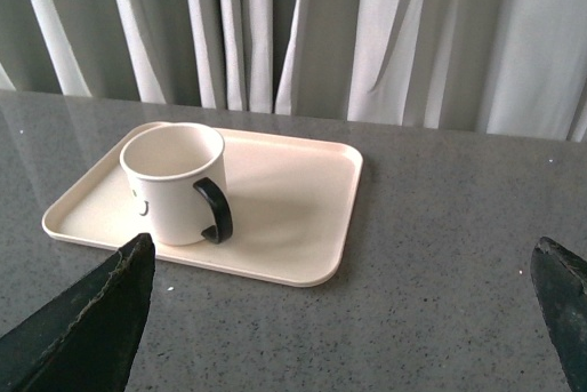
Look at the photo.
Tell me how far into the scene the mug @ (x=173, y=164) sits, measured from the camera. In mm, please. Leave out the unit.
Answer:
454
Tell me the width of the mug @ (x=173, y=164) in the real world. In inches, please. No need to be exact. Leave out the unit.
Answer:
3
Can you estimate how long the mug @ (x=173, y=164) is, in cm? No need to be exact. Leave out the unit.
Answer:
12
